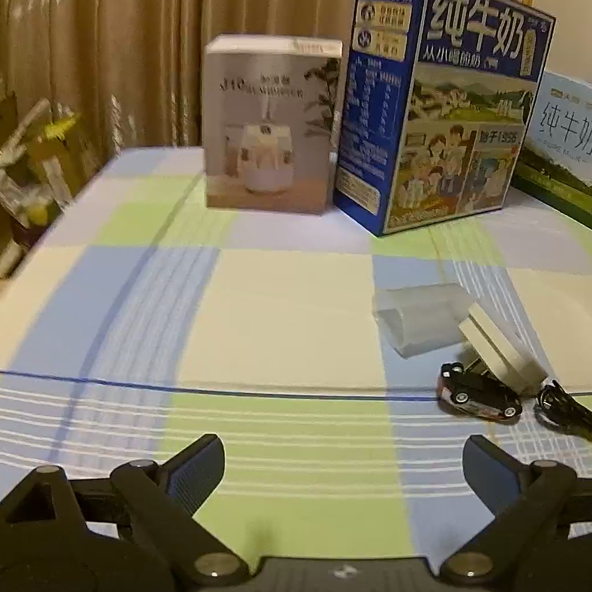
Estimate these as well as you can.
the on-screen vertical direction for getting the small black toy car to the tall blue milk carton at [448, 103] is up
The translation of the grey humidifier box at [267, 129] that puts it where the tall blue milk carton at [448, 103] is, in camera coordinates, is 17.5 centimetres to the right, 2.1 centimetres up and 2.1 centimetres back.
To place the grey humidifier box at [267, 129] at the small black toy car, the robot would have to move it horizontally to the right in the image.
